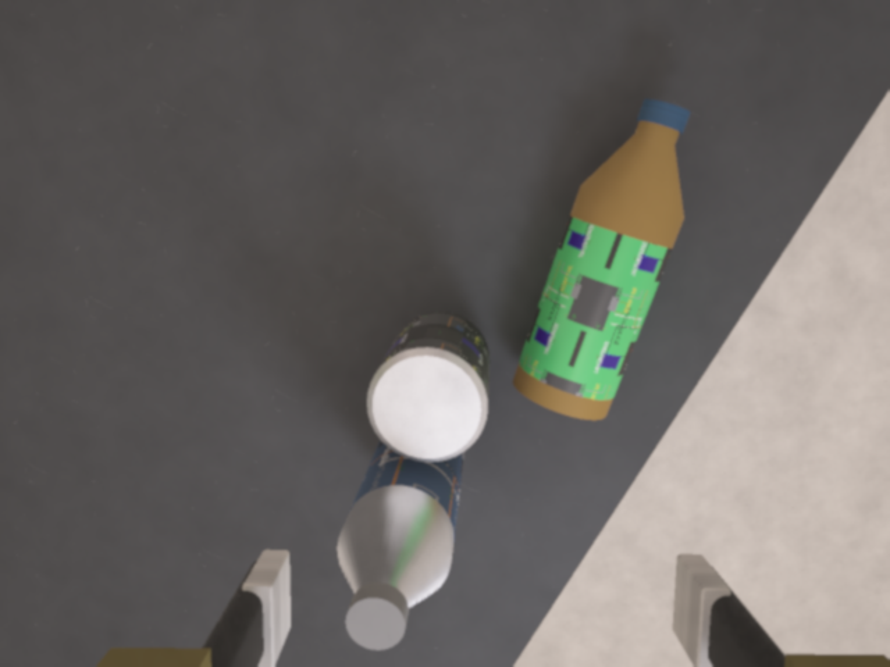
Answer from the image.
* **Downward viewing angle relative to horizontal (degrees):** 75
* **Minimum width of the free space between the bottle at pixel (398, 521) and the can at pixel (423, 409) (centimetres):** 1.0
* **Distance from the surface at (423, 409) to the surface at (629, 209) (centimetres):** 17.4
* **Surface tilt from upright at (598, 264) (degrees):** 70
